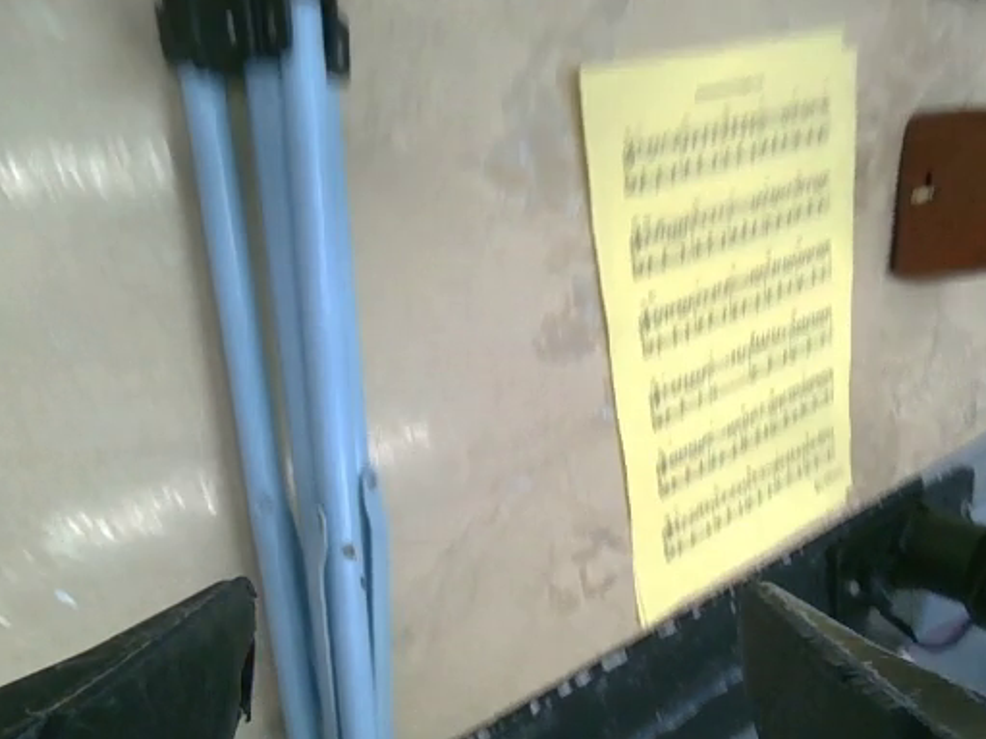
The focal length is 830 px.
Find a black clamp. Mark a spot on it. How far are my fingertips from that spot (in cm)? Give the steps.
Where the fingertips would meet: pixel (492, 593), depth ≈ 14.8 cm
Black clamp: pixel (209, 35), depth ≈ 24.0 cm
Forward = object depth - fingertip depth = 24.0 - 14.8 = 9.2 cm
Right of the fingertips ≈ -8.8 cm
Down from the fingertips ≈ -14.7 cm
Distance = √(forward² + right² + down²) = √(9.2² + (-8.8)² + (-14.7)²) = 19.4 cm
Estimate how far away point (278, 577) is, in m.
0.315
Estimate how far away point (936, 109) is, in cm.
55.4
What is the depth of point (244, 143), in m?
0.282
